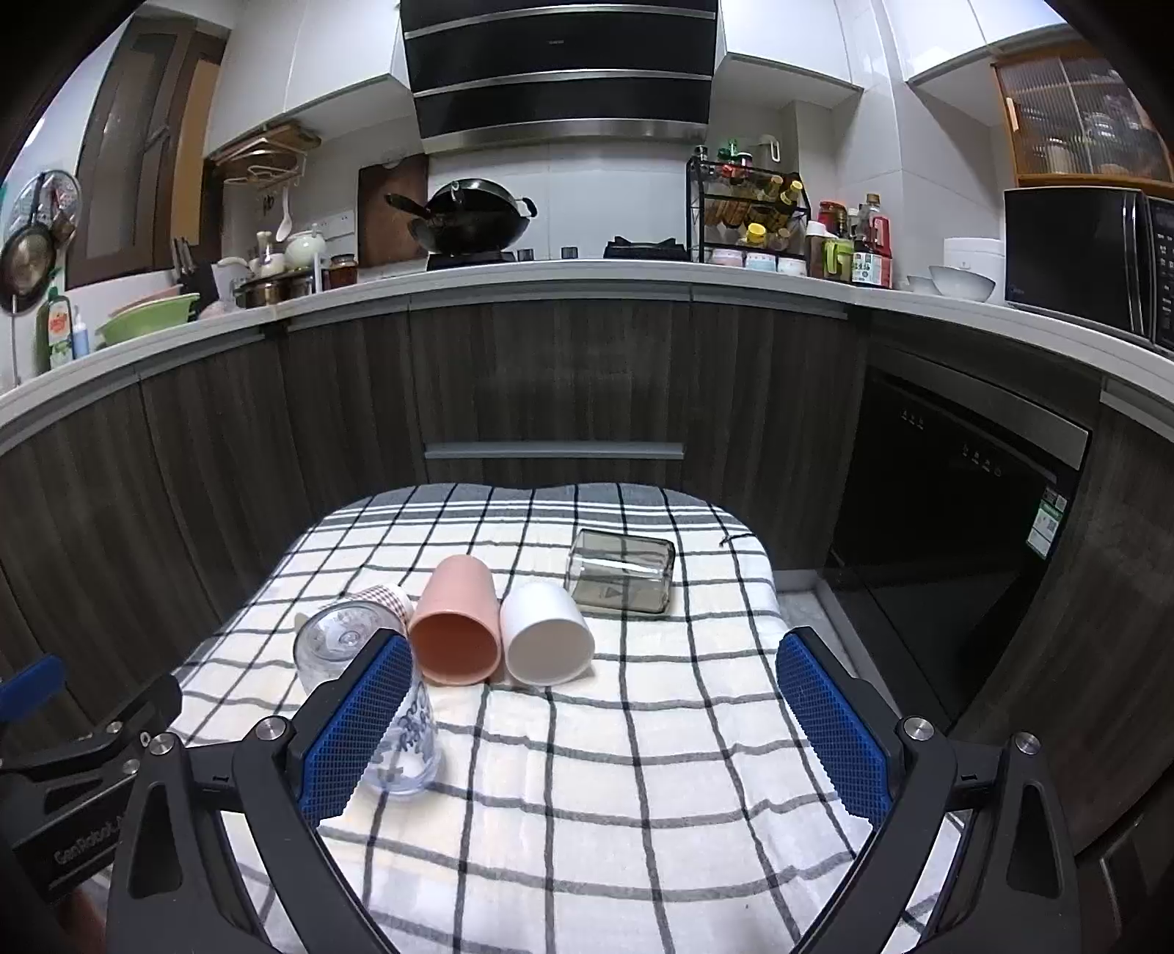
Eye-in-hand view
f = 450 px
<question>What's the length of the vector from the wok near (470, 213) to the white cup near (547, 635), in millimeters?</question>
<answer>1010 millimeters</answer>
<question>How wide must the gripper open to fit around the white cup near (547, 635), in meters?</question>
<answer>0.064 meters</answer>
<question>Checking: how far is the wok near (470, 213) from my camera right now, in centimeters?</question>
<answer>88.9 centimeters</answer>
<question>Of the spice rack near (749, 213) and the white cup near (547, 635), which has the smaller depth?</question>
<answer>The white cup</answer>
